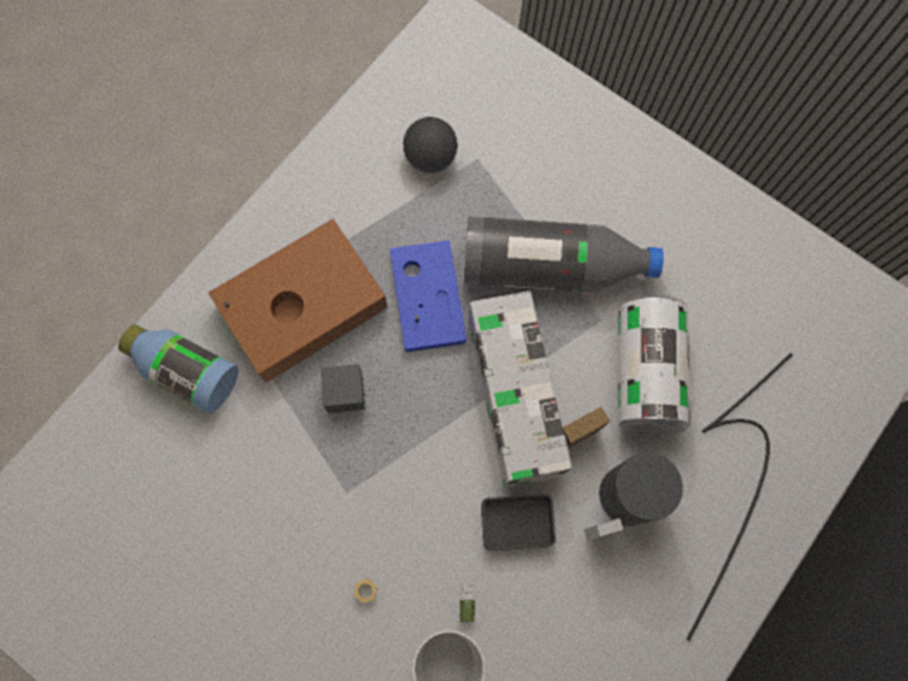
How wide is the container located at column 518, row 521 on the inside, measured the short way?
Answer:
4.3 cm
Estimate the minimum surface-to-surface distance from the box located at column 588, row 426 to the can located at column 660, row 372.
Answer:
1.2 cm
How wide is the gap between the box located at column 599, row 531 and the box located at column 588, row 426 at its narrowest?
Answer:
7.5 cm
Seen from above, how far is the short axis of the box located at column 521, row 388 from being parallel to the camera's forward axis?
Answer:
79 degrees
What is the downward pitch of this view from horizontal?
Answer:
74 degrees
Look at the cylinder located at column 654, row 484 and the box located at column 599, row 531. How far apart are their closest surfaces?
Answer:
0.6 cm
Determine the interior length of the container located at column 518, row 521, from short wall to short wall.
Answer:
6.1 cm
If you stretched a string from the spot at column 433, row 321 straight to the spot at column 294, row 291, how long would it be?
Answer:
13.7 cm
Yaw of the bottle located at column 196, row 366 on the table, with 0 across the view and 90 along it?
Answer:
28 degrees
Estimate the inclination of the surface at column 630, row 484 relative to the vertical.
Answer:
90 degrees
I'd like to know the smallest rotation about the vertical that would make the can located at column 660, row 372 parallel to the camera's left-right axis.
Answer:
87 degrees
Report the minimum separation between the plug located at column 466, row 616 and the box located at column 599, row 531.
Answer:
11.5 cm
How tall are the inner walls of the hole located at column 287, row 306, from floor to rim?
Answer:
2.4 cm
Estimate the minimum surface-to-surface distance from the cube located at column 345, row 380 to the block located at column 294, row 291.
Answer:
2.6 cm
